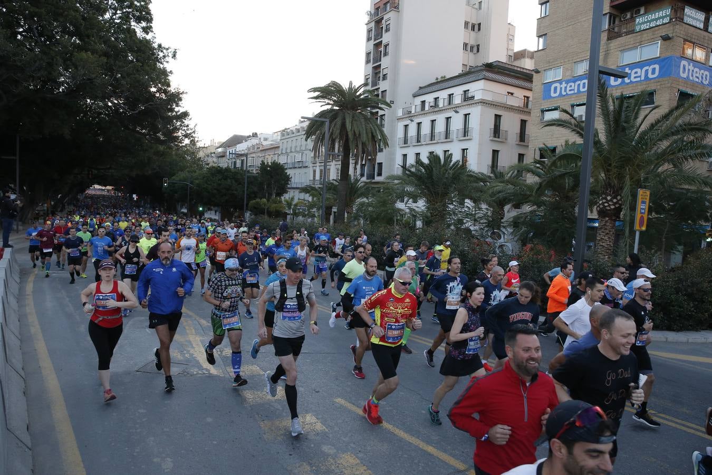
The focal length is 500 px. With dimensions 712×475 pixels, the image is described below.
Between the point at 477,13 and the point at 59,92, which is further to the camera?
the point at 477,13

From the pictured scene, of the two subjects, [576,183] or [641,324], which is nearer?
[641,324]

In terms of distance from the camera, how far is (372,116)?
32906 mm

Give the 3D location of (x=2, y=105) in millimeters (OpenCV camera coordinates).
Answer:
(-18618, -6938, 26109)

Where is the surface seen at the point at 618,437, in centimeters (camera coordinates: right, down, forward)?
(293, 223, 552)

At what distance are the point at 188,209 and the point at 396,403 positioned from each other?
243 ft

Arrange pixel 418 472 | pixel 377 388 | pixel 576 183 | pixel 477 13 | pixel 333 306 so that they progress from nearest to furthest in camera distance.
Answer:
pixel 418 472 < pixel 377 388 < pixel 333 306 < pixel 576 183 < pixel 477 13

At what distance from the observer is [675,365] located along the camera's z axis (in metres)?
9.08

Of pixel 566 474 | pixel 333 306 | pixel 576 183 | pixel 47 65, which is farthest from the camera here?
pixel 47 65

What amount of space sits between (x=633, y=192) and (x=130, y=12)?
30.0 meters

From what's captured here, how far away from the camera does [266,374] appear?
622 cm

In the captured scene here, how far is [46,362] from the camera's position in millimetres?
7340

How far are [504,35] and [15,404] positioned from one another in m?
62.2

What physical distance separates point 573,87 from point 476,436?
3302 cm

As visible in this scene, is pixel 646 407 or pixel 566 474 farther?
pixel 646 407

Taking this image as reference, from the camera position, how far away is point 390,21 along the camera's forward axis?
5334 cm

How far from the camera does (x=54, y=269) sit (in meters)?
17.8

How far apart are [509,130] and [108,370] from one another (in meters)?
41.9

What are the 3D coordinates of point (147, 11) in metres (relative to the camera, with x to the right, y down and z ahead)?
(-13.26, -14.40, 31.55)

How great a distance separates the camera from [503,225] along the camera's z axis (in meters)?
25.2

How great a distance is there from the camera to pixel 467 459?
4785 millimetres

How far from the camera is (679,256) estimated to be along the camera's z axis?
2538cm

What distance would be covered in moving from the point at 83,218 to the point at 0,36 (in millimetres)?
10136
